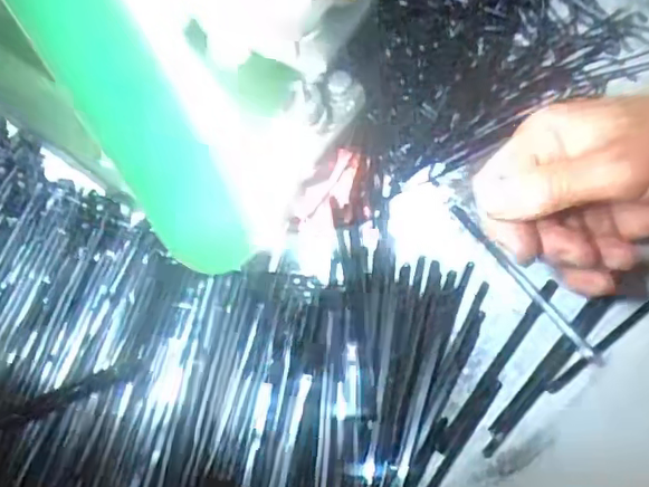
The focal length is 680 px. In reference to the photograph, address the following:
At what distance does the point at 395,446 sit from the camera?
0.30 metres

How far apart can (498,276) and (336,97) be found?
0.395 feet

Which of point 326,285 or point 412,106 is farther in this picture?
point 412,106

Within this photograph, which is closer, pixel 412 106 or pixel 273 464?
pixel 273 464

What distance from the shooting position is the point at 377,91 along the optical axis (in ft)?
1.22

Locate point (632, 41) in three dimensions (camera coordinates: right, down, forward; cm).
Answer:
(17.5, -11.5, 40.0)

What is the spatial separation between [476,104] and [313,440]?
0.20 metres

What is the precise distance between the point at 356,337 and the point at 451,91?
0.504 feet

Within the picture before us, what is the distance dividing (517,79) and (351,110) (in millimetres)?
109

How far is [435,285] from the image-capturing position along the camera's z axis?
13.41 inches

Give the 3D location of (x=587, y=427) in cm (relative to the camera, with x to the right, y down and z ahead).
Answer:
(11.9, 8.3, 31.7)

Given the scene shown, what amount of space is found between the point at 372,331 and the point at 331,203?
0.07 metres

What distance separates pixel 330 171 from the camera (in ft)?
1.19

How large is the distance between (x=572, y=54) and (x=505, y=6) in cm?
4.7

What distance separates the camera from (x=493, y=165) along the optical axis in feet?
1.02

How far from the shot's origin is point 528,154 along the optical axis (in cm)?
30.4

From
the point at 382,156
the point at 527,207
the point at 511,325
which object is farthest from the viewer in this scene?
the point at 382,156

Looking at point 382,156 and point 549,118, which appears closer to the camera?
point 549,118

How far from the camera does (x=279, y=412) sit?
0.30 meters

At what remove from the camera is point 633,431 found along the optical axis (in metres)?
0.32

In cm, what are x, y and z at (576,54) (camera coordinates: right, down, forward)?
(14.4, -10.8, 39.9)

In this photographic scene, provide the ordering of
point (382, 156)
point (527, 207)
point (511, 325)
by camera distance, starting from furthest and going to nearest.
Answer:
point (382, 156), point (511, 325), point (527, 207)

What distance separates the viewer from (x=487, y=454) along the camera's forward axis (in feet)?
1.00
